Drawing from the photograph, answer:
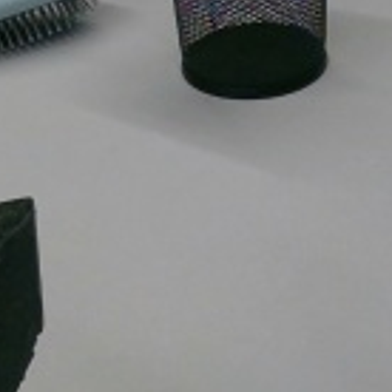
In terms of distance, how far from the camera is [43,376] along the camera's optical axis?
0.664 feet

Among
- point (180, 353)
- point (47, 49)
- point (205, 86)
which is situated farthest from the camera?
point (47, 49)

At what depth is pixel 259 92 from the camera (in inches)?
12.74

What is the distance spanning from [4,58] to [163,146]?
0.514ft

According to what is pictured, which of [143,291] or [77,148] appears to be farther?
[77,148]

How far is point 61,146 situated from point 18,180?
0.030 metres

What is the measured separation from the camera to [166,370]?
19.9cm

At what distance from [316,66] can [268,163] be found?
0.081m

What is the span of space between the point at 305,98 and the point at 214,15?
0.064 meters

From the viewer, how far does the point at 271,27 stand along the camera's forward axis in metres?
0.301

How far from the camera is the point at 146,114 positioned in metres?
0.324

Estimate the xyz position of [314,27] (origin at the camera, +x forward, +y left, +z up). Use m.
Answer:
(0.315, -0.061, 0.087)

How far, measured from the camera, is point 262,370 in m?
0.195

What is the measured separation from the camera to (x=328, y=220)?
0.246 meters

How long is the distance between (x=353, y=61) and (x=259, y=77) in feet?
0.211

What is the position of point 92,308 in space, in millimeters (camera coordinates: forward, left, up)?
(223, 37, -40)

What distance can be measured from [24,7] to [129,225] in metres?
0.193

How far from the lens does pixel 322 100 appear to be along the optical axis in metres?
0.317

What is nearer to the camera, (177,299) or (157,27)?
(177,299)

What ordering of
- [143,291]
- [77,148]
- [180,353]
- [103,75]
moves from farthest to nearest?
[103,75], [77,148], [143,291], [180,353]

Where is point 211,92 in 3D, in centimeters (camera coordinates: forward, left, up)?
(33.3, -0.9, 5.6)

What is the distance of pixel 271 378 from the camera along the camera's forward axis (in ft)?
0.630
